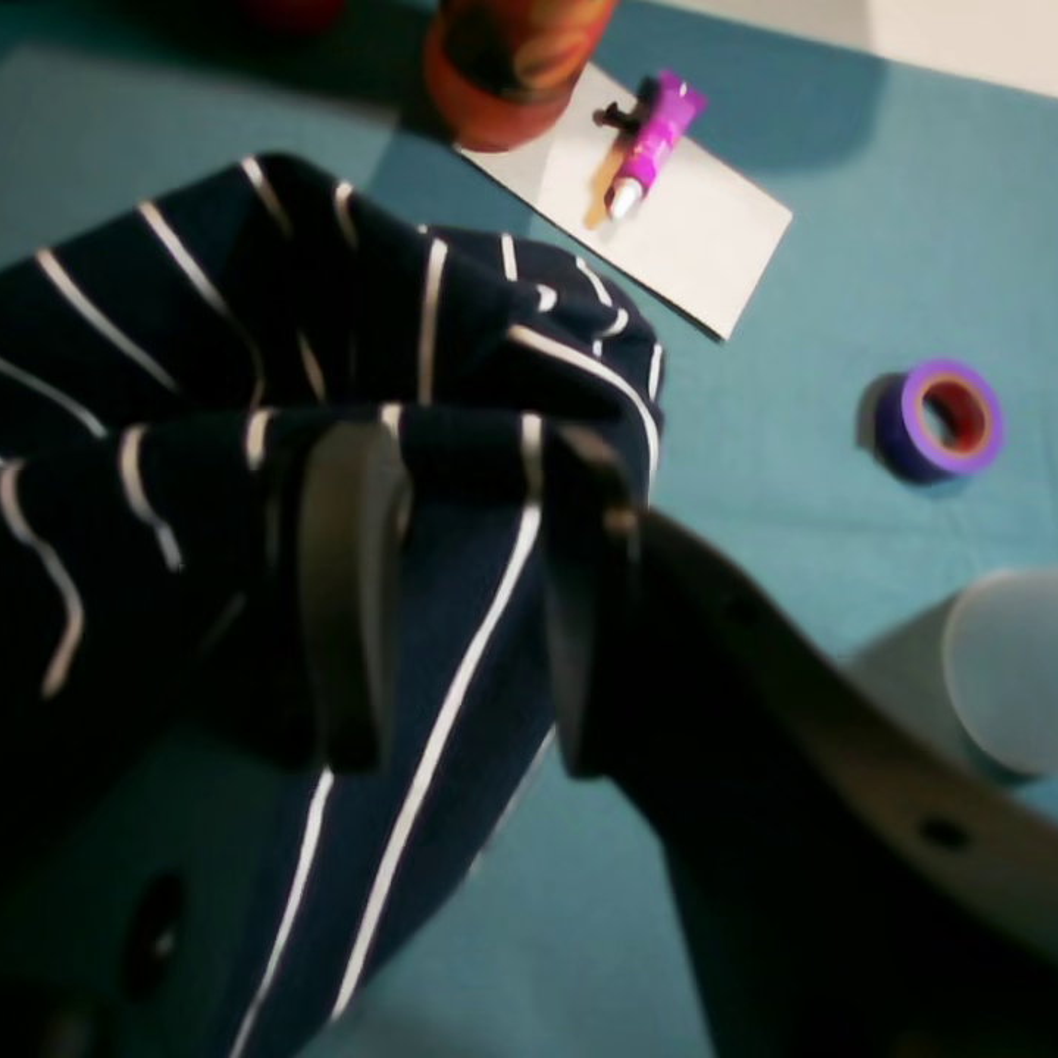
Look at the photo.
- If sunlight bounced off a mirror at the purple tape roll and landed on the purple tube, which way in the frame would the reflected light travel, right or left?
- left
- If the purple tube is dragged toward the purple tape roll, which side of the purple tube trails, left or right?
- left
- If you spun the picture half a turn, which of the orange bottle @ (504, 59) or the purple tape roll would sit higher in the frame?
- the purple tape roll
- If fog creeps into the image from the top edge, which of the purple tape roll or the orange bottle @ (504, 59) is swallowed first?
- the orange bottle
